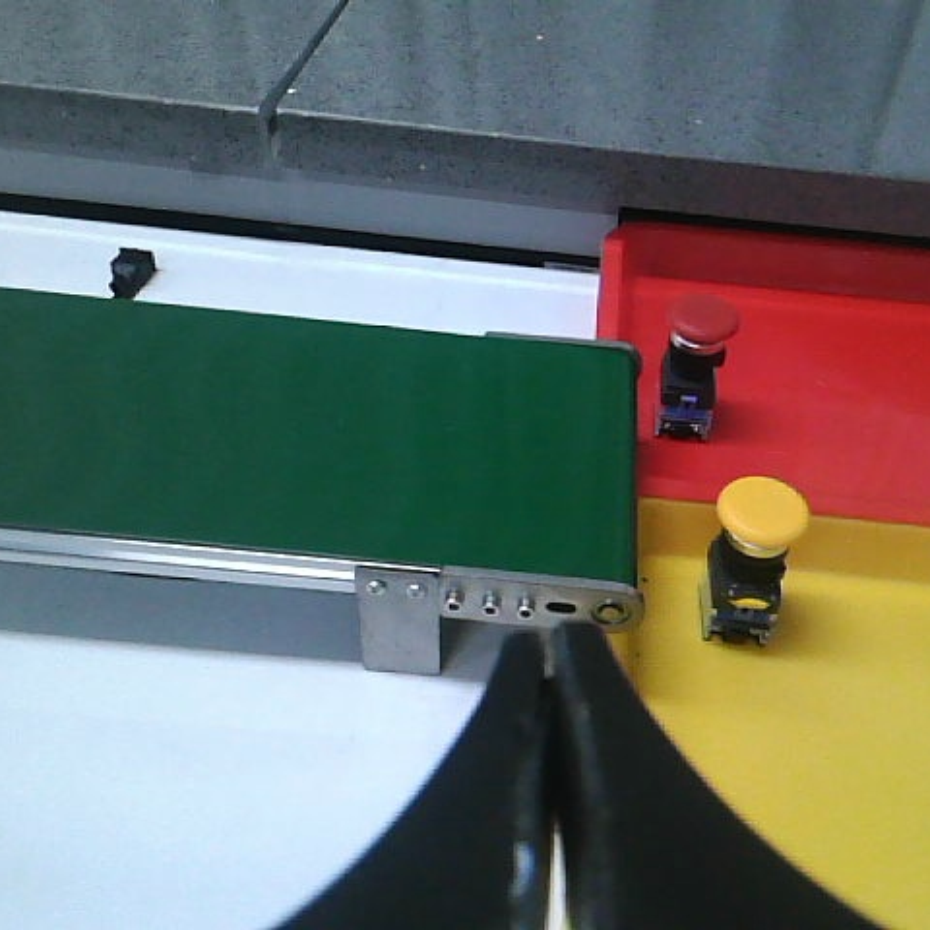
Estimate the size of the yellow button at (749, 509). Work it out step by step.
Real size ~ 3.7 cm
Endpoints: (717, 501), (807, 524)
Size in pixels = sqrt((807 - 717)**2 + (524 - 501)**2) = 93 px
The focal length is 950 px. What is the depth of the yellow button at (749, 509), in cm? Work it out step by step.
Depth = focal length * real size / size in pixels = 950 * 3.7 / 93 = 37.8 cm
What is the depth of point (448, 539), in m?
0.38
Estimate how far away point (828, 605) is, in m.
0.45
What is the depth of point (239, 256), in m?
0.64
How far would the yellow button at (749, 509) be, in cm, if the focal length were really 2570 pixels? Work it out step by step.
Depth = focal length * real size / size in pixels = 2570 * 3.7 / 93 = 102.2 cm
